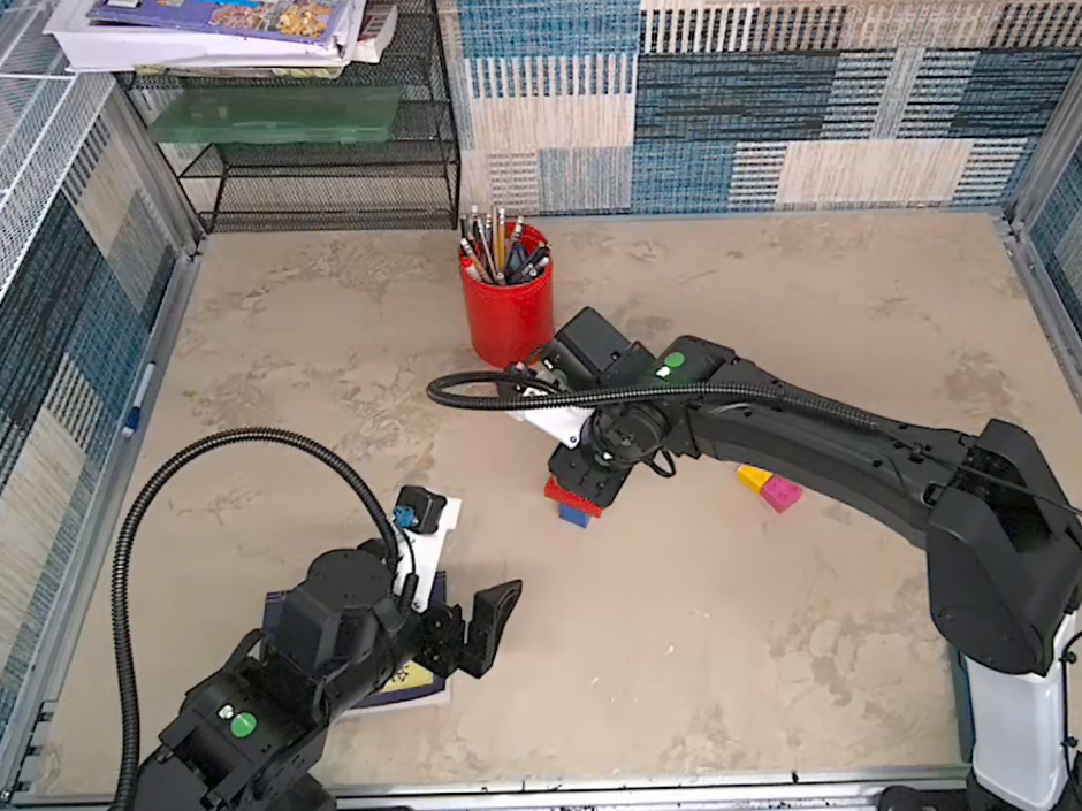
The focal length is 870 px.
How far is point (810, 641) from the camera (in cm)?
86.9
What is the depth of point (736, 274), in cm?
117.3
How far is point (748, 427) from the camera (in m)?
0.591
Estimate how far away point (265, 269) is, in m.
1.186
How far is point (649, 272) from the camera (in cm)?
118.5
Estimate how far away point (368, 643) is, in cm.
61.4
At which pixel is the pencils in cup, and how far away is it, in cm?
(496, 249), 102.3 cm
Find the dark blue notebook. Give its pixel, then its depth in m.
(414, 679), 0.826 m
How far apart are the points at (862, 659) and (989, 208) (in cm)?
71.5
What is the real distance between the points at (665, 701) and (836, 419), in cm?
41.1
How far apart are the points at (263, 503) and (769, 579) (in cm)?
55.5
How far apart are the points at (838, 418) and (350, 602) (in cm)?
34.7
